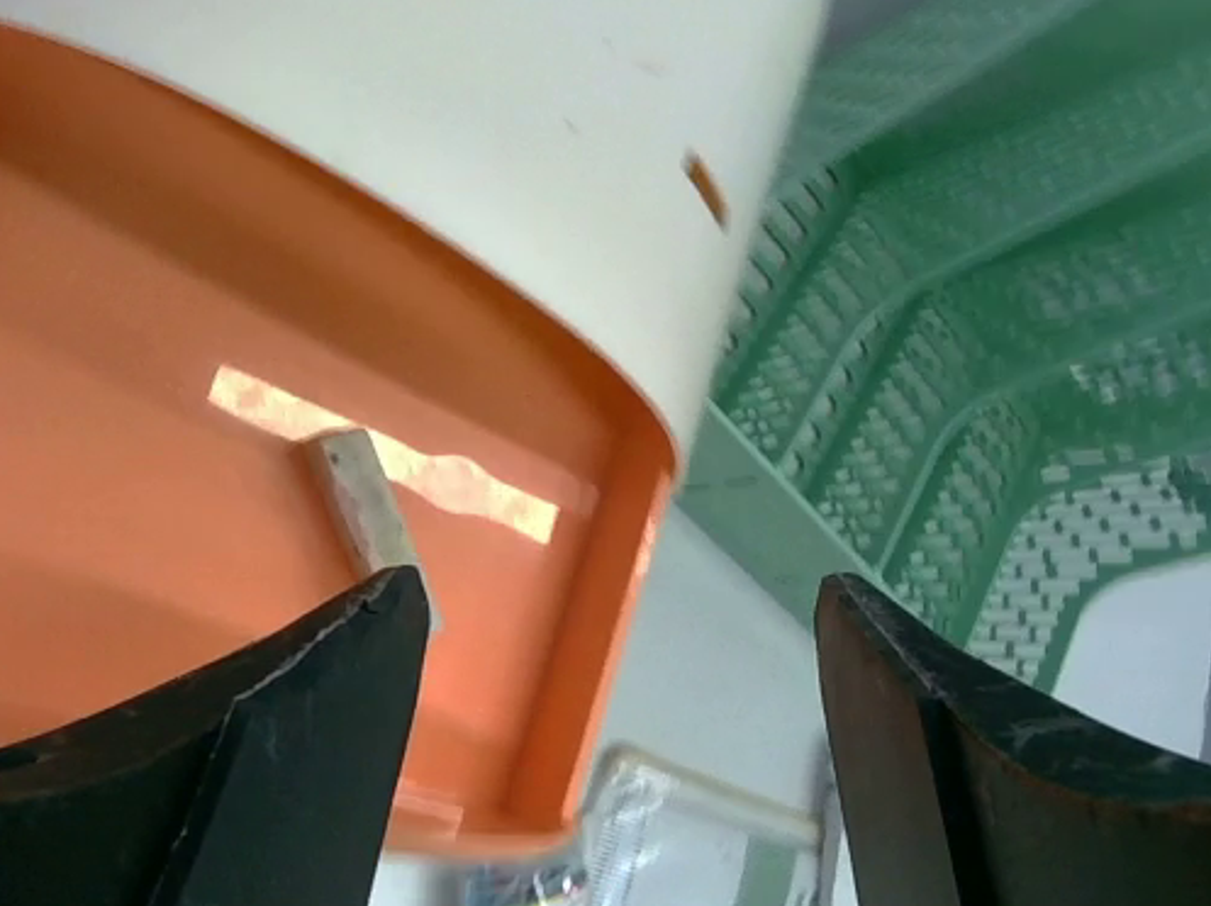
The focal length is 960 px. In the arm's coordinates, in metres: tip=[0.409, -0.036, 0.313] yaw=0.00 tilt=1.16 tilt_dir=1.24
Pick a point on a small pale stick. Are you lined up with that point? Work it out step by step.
Small pale stick: pixel (359, 507)
Going straight down, the gripper lands at: (361, 608)
Error right in the picture ≈ -0.008 m
Error up in the picture ≈ 0.023 m
Picture right, in the arm's axes = (cos(yaw), sin(yaw)) = (cos(0.00), sin(0.00)) = (1.000, 0.000)
Picture up, in the arm's axes = (-sin(yaw), cos(yaw)) = (0.000, 1.000)
Move = error right · picture right + error up · picture up = -0.008 · (1.000, 0.000) + 0.023 · (0.000, 1.000) = (-0.008, 0.023) m
New position = tip + move = (0.409, -0.036) + (-0.008, 0.023) = (0.401, -0.013) m
Length of the move = √((-0.008)² + 0.023²) = 0.024 m
Lined up (within 0.02 m)? 0.024 ≥ 0.02, so no
